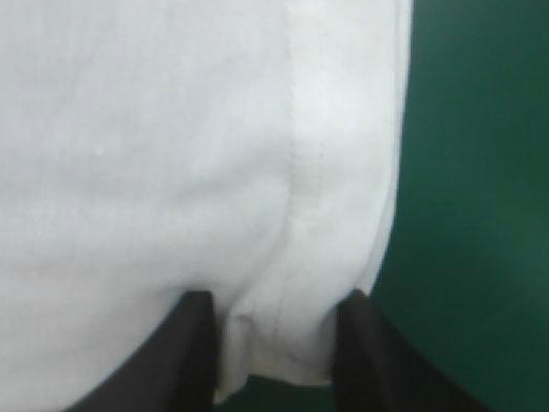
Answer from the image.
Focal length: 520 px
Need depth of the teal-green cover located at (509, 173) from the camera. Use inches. 4.4
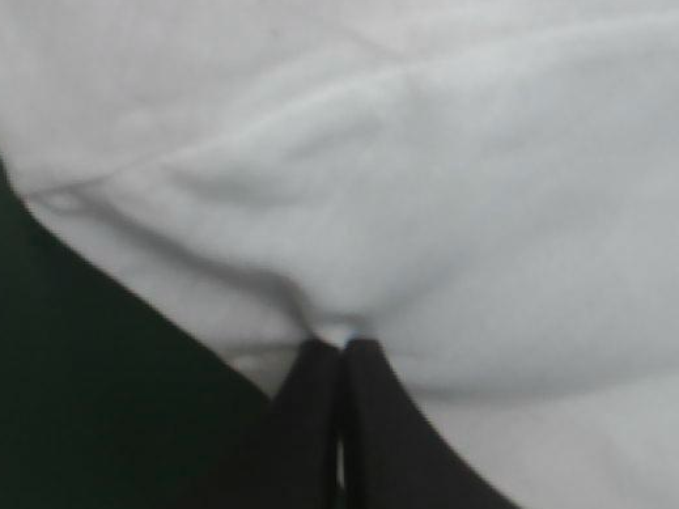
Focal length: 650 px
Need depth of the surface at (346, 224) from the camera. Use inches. 4.3
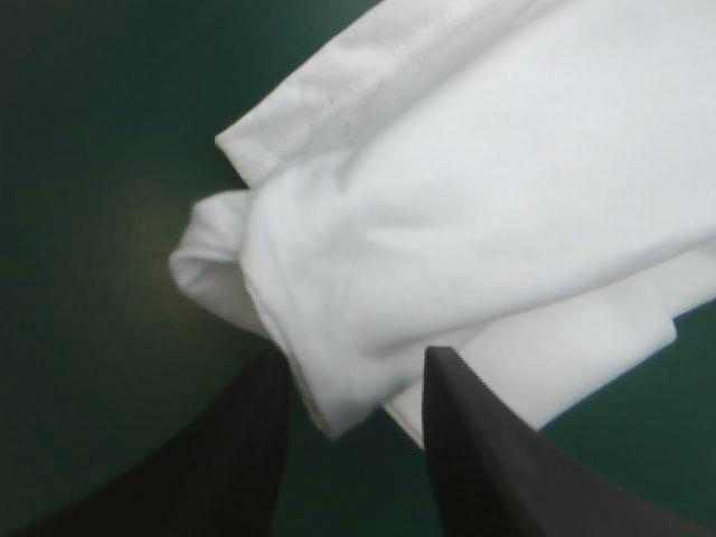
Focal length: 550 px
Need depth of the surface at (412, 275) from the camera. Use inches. 5.7
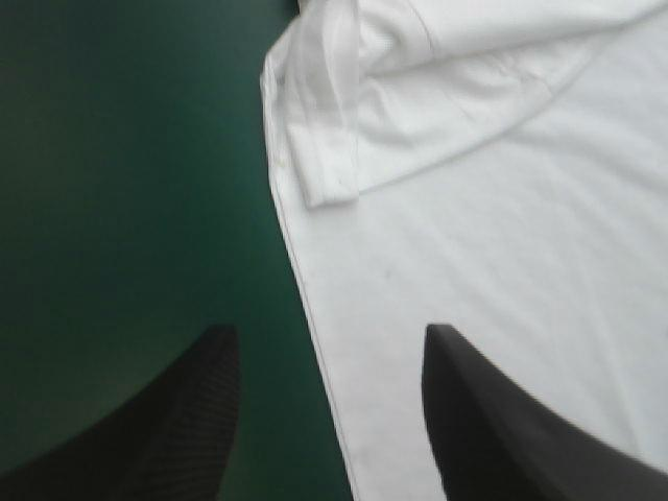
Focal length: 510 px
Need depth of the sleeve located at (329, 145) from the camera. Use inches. 11.8
